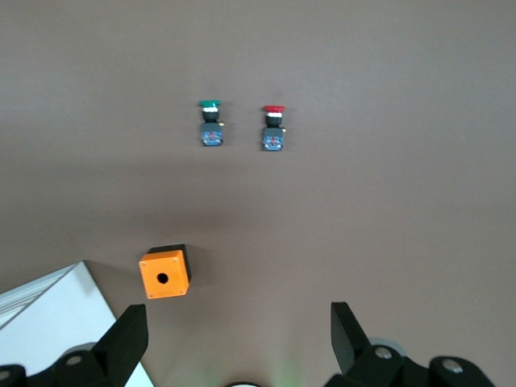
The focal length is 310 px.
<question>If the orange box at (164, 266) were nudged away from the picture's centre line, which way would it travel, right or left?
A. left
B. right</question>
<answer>A</answer>
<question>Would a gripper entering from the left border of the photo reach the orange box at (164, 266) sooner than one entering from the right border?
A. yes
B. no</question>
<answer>A</answer>
